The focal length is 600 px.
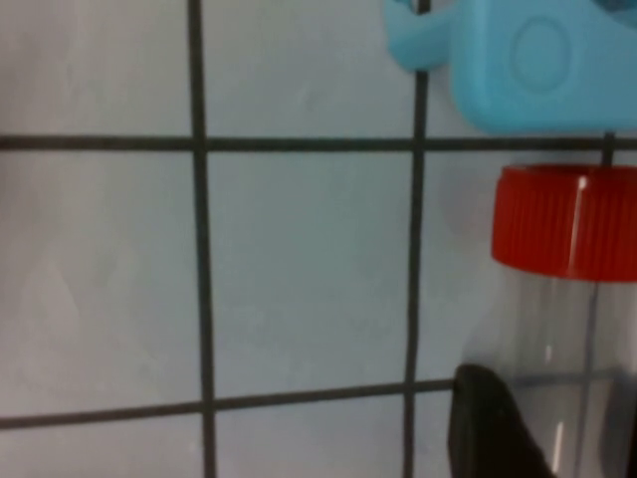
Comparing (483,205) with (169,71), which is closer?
(169,71)

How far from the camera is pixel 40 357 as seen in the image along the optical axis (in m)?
0.12

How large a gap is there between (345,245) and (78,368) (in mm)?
64

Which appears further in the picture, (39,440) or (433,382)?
(433,382)

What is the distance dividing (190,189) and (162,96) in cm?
2.0

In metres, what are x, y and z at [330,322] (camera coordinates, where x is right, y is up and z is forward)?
(0.005, -0.018, 0.141)

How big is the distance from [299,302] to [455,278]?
0.04 meters

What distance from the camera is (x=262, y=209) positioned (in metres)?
0.13

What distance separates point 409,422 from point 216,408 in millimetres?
49

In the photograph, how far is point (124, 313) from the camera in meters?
0.13

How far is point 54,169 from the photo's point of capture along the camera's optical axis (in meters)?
0.12

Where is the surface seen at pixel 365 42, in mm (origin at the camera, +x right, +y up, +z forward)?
(12, 45, 132)

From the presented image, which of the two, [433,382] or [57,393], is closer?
[57,393]

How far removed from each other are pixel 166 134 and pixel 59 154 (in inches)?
0.83

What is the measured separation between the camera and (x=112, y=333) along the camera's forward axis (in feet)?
0.42

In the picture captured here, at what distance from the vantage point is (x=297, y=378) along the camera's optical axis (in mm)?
142

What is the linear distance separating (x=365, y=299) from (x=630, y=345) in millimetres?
77

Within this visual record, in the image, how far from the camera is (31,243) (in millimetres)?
121

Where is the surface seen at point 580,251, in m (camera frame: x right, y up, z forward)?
(0.056, -0.001, 0.125)

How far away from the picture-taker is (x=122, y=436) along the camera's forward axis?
0.13 metres

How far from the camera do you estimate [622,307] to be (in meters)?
0.16
